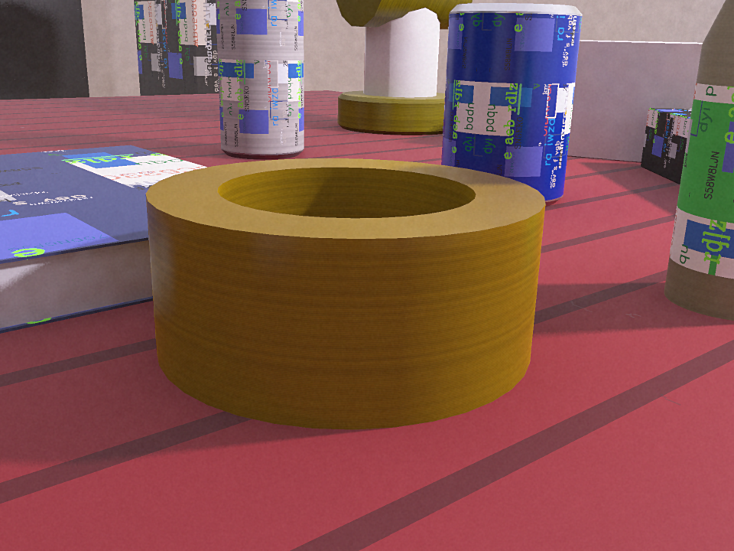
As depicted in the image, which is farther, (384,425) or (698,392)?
(698,392)

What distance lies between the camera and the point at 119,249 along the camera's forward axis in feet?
0.83

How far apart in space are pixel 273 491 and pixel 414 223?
0.232ft

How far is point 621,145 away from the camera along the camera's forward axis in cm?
60.0

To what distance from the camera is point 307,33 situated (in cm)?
385.4

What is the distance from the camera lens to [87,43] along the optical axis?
349.6 cm

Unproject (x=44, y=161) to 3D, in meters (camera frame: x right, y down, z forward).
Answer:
(-0.175, -0.062, 0.401)

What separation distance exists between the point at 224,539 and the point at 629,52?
54.5 cm

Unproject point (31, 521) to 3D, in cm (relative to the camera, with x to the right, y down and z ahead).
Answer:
(-6.5, 4.8, 14.3)

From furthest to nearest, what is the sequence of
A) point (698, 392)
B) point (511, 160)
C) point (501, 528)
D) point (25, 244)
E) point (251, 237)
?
point (511, 160) > point (25, 244) > point (698, 392) > point (251, 237) > point (501, 528)

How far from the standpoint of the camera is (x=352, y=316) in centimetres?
17.1

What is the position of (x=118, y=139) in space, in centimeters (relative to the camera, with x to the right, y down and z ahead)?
(-22.1, -12.1, 65.7)

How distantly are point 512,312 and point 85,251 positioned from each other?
14.2cm

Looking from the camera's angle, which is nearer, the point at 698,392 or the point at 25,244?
the point at 698,392

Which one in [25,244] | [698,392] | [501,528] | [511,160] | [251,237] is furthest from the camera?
[511,160]

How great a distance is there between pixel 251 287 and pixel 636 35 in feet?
16.26

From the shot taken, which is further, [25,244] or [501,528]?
[25,244]

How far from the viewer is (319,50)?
3.90 metres

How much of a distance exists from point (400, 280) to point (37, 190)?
0.22 metres

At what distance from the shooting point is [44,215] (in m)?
0.28

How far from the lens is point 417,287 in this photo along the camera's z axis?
0.563 ft

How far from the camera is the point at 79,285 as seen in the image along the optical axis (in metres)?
0.25

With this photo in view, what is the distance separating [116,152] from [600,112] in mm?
381
